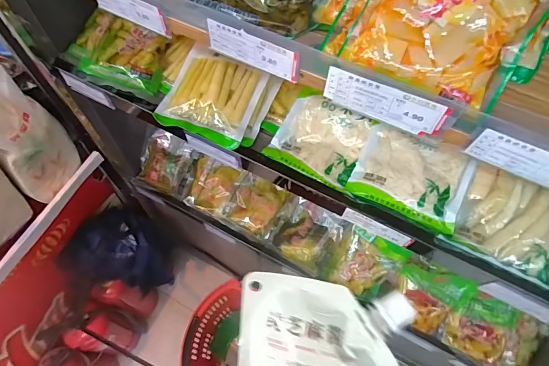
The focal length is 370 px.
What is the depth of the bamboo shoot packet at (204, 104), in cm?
59.1
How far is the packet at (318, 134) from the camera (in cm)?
55.8
